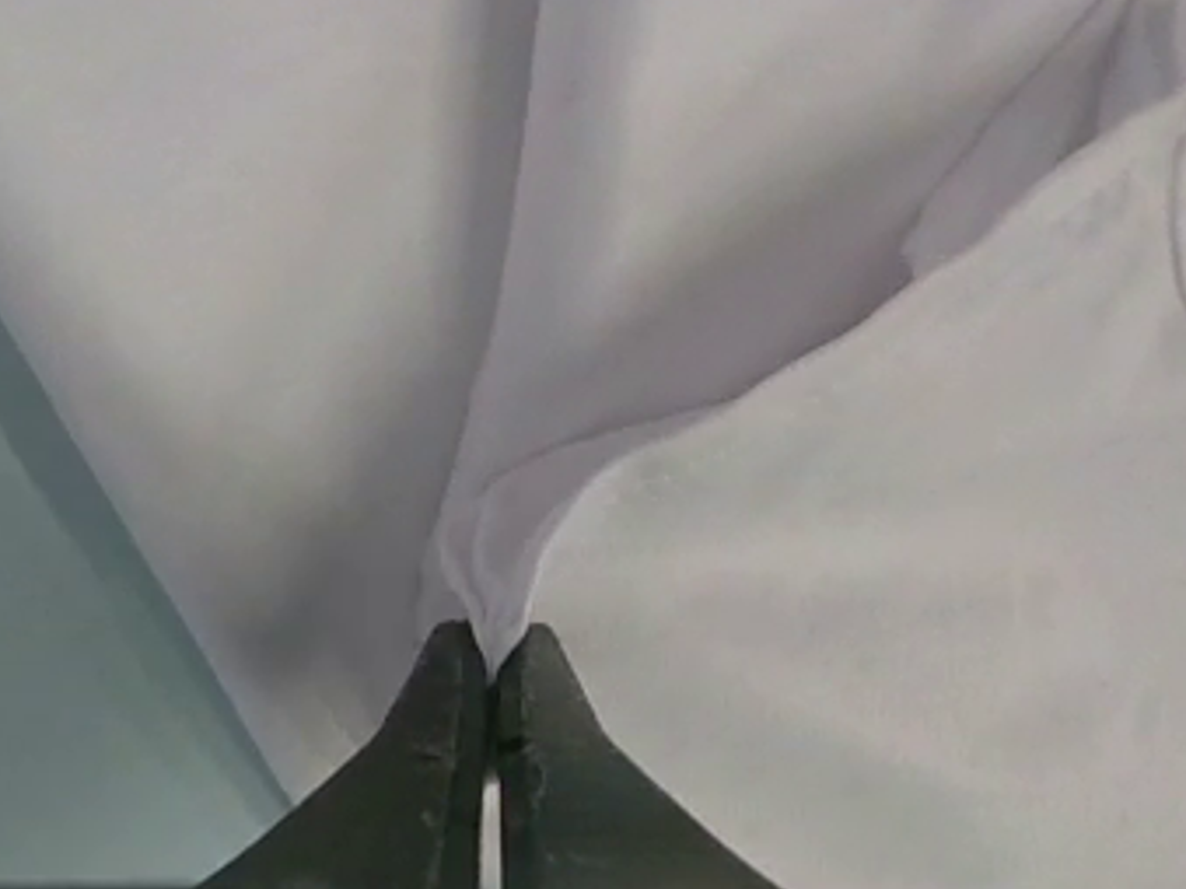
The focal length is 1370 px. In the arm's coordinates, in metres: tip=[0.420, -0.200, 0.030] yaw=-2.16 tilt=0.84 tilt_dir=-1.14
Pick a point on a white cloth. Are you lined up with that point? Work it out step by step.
White cloth: pixel (883, 187)
Where the gripper would land if lowered straight down: (452, 635)
Gap right in the picture ≈ 0.060 m
Gap up in the picture ≈ 0.051 m
Picture right, in the arm's axes = (cos(yaw), sin(yaw)) = (cos(-2.16), sin(-2.16)) = (-0.556, -0.831)
Picture up, in the arm's axes = (-sin(yaw), cos(yaw)) = (0.831, -0.556)
Move = gap right × picture right + gap up × picture up = 0.060 × (-0.556, -0.831) + 0.051 × (0.831, -0.556) = (0.009, -0.078) m
New position = tip + move = (0.420, -0.200) + (0.009, -0.078) = (0.429, -0.278) m
Length of the move = √(0.009² + (-0.078)²) = 0.079 m
Lined up (within 0.02 m)? 0.079 ≥ 0.02, so no
